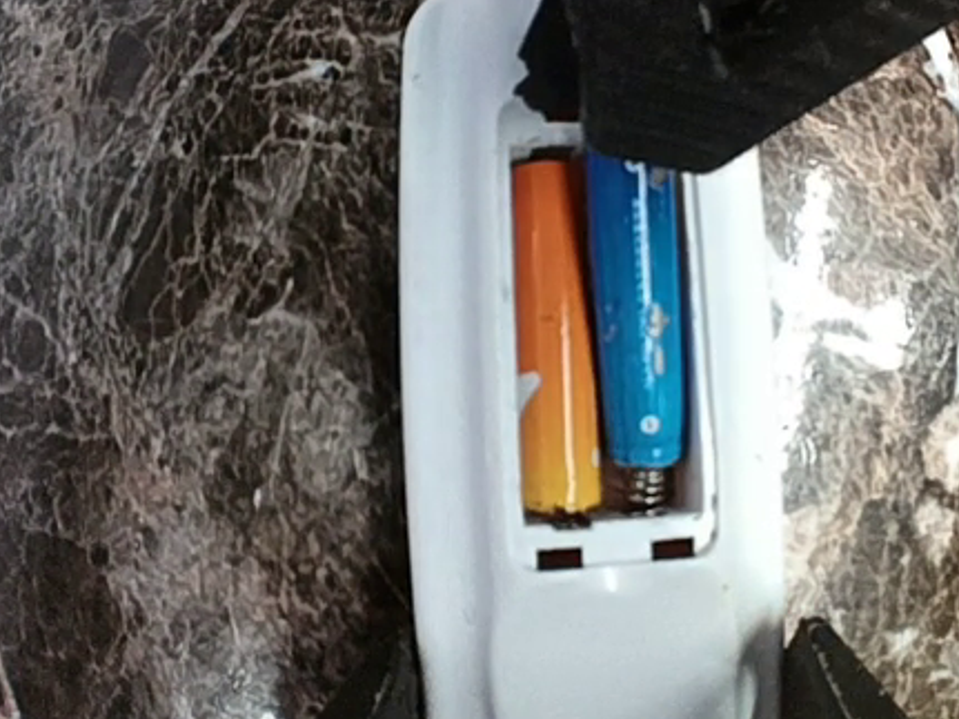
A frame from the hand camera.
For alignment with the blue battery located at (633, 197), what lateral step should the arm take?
0.1 inches right
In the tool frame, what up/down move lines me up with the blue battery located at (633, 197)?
2.2 inches up
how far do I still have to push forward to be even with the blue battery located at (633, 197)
~0.9 inches
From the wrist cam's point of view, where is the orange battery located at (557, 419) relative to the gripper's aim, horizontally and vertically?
0.3 inches left; 1.3 inches up
